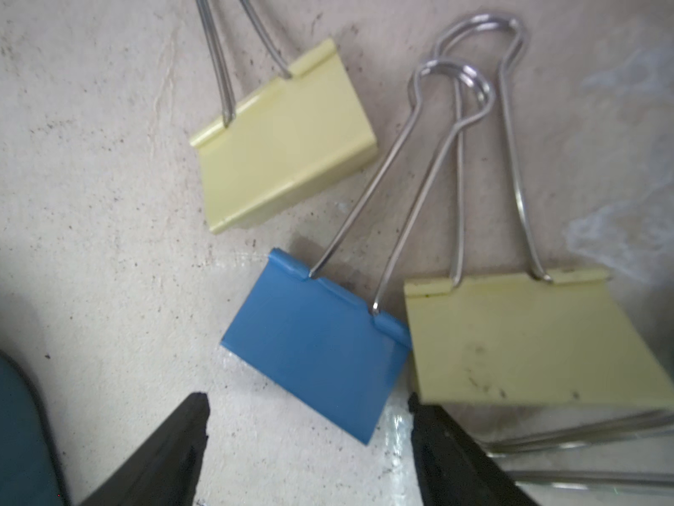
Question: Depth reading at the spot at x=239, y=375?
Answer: 11.3 centimeters.

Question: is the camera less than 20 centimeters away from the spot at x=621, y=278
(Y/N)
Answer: Y.

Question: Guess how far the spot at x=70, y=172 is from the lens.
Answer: 11.0 centimeters.

